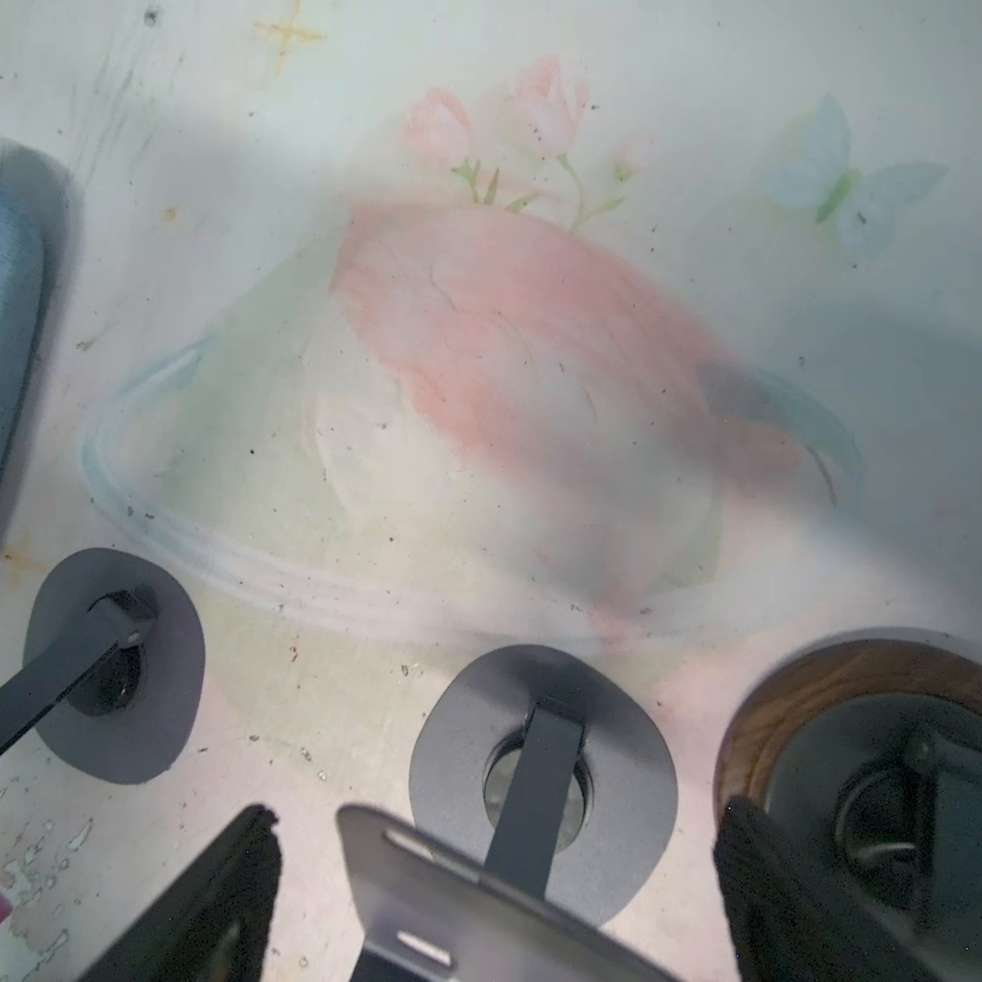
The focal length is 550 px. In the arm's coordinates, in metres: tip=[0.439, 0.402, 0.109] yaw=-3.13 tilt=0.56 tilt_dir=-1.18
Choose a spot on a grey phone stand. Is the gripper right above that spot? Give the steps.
Grey phone stand: pixel (117, 673)
Where the gripper would land: (482, 830)
Offset right in the picture ≈ -0.159 m
Offset up in the picture ≈ 0.001 m
Picture right, in the arm's axes = (cos(yaw), sin(yaw)) = (cos(-3.13), sin(-3.13)) = (-1.000, -0.012)
Picture up, in the arm's axes = (-sin(yaw), cos(yaw)) = (0.012, -1.000)
Move = offset right × picture right + offset up × picture up = -0.159 × (-1.000, -0.012) + 0.001 × (0.012, -1.000) = (0.159, 0.001) m
New position = tip + move = (0.439, 0.402) + (0.159, 0.001) = (0.598, 0.403) m
Length of the move = √(0.159² + 0.001²) = 0.159 m
Lined up (within 0.02 m)? 0.159 ≥ 0.02, so no
